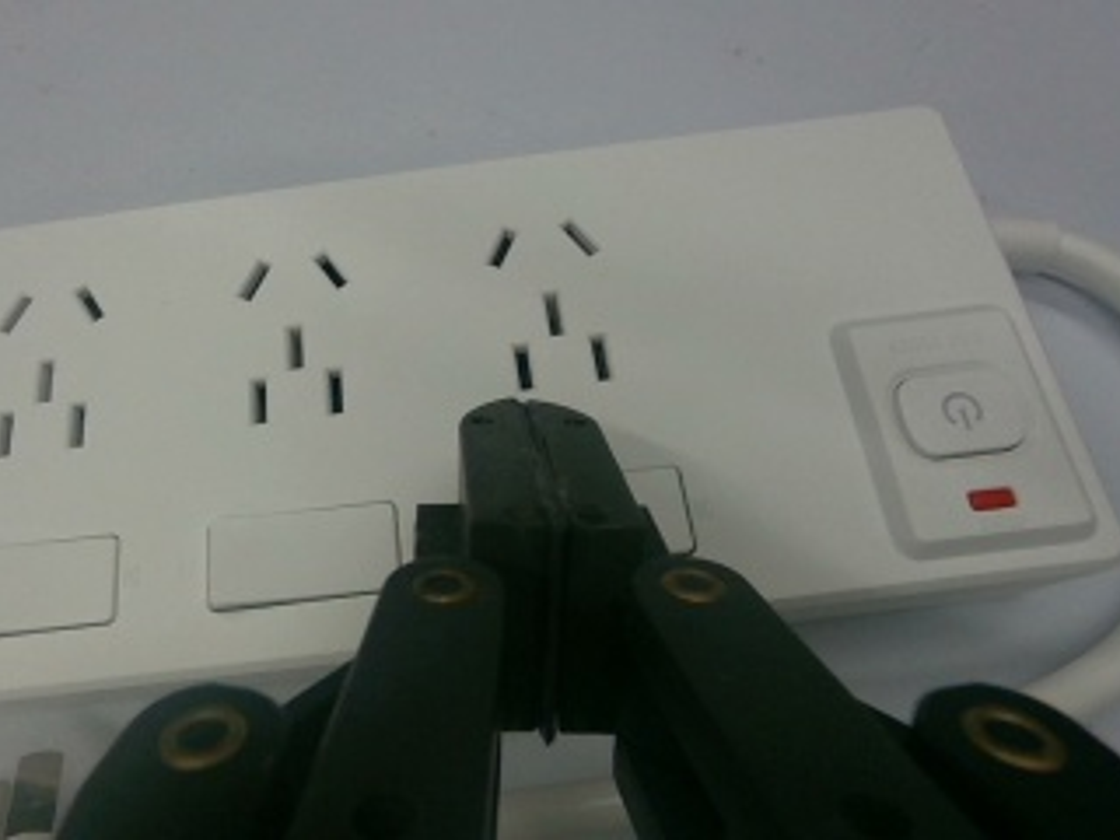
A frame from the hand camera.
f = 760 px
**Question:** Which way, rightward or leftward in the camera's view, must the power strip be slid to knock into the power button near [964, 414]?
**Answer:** rightward

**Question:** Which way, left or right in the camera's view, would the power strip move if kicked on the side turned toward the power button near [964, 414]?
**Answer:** left

